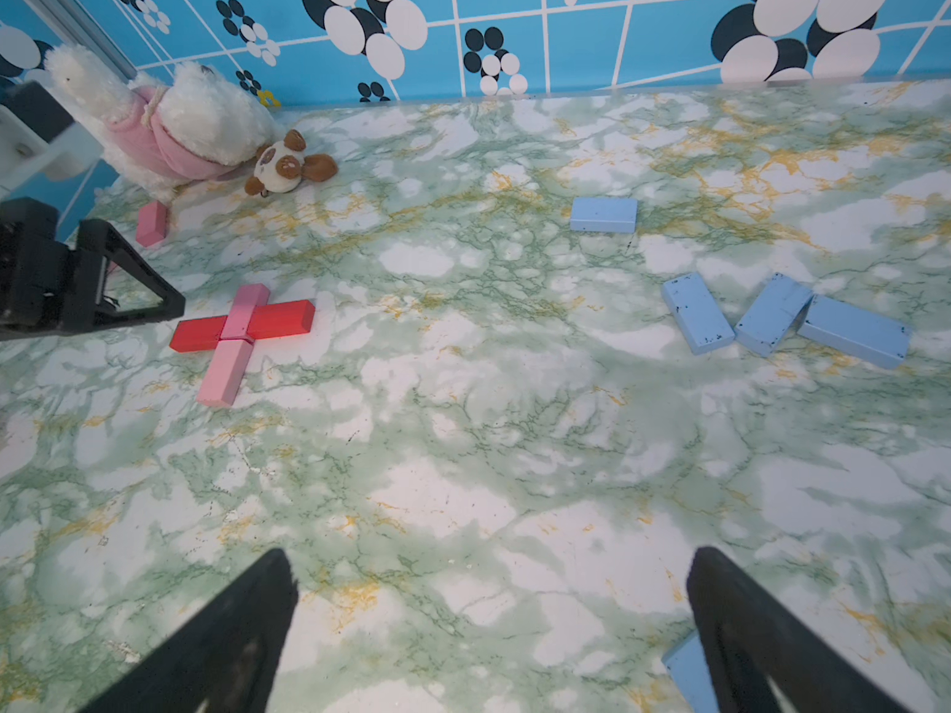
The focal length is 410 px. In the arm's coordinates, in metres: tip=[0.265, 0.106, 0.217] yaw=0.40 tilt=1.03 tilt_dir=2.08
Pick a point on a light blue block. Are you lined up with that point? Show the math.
Light blue block: at (860, 333)
Where the gripper would land, going straight down: (536, 598)
Error right in the image: about 0.240 m
Error up in the image: about 0.154 m
Image right, in the arm's axes = (cos(yaw), sin(yaw)) = (cos(0.40), sin(0.40)) = (0.921, 0.389)
Image up, in the arm's axes = (-sin(yaw), cos(yaw)) = (-0.389, 0.921)
Move = error right * image right + error up * image up = 0.240 * (0.921, 0.389) + 0.154 * (-0.389, 0.921) = (0.161, 0.235) m
Goal = tip + move = (0.265, 0.106) + (0.161, 0.235) = (0.426, 0.341) m
Distance to move = sqrt(0.161^2 + 0.235^2) = 0.285 m
Lined up (within 0.02 m)? 0.285 >= 0.02, so no
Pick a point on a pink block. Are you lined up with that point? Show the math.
Pink block: at (230, 358)
Where the gripper would land, going straight down: (536, 598)
Error right in the image: about -0.282 m
Error up in the image: about 0.185 m
Image right, in the arm's axes = (cos(yaw), sin(yaw)) = (cos(0.40), sin(0.40)) = (0.921, 0.389)
Image up, in the arm's axes = (-sin(yaw), cos(yaw)) = (-0.389, 0.921)
Move = error right * image right + error up * image up = -0.282 * (0.921, 0.389) + 0.185 * (-0.389, 0.921) = (-0.332, 0.061) m
Goal = tip + move = (0.265, 0.106) + (-0.332, 0.061) = (-0.067, 0.167) m
Distance to move = sqrt((-0.332)^2 + 0.061^2) = 0.338 m
Lined up (within 0.02 m)? 0.338 >= 0.02, so no
